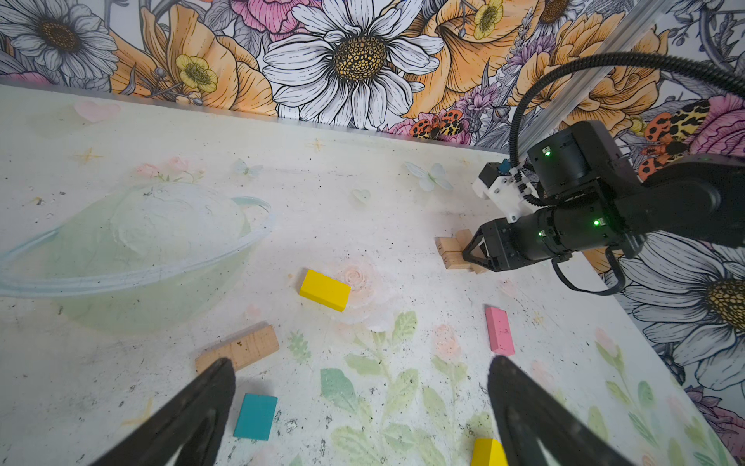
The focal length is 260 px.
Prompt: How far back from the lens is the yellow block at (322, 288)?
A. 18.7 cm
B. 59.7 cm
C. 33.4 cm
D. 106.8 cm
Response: C.

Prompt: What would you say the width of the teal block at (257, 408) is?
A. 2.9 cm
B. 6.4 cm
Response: A.

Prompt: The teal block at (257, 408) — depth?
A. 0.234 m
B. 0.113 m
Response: A.

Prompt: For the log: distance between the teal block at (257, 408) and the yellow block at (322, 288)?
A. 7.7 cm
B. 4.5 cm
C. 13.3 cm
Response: C.

